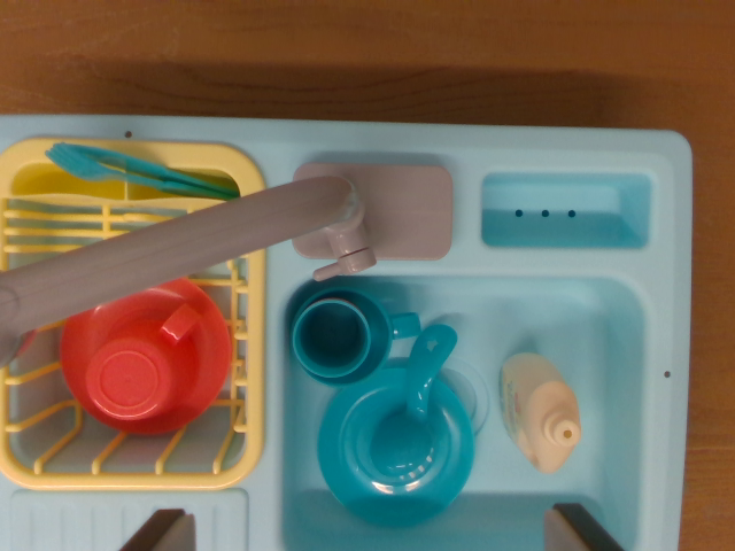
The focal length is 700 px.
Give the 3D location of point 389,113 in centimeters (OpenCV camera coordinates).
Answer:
(1.2, -11.5, 47.5)

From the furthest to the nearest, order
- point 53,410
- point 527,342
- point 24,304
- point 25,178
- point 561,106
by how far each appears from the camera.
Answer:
point 561,106 → point 527,342 → point 53,410 → point 25,178 → point 24,304

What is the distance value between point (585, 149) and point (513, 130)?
0.039 m

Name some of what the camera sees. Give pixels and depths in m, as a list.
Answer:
- light-blue sink (626, 344): 0.411 m
- red cup (144, 356): 0.379 m
- detergent (538, 411): 0.362 m
- grey faucet (207, 241): 0.229 m
- teal spoon (416, 390): 0.421 m
- teal cup (333, 335): 0.420 m

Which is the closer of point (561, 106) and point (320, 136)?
point (320, 136)

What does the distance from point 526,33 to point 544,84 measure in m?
0.036

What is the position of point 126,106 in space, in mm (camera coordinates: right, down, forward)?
(-163, -118, 469)

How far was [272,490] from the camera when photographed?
0.383 m

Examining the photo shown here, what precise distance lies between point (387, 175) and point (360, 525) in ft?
0.732

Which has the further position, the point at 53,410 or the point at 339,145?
the point at 53,410

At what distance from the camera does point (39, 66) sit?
0.466 meters

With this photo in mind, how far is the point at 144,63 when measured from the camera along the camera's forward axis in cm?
46.7

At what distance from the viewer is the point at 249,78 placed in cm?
47.0

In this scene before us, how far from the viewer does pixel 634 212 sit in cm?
40.4

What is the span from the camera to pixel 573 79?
1.567 ft

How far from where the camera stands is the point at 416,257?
1.190 ft

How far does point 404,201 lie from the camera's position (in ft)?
1.177

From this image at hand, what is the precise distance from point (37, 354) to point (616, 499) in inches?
13.69
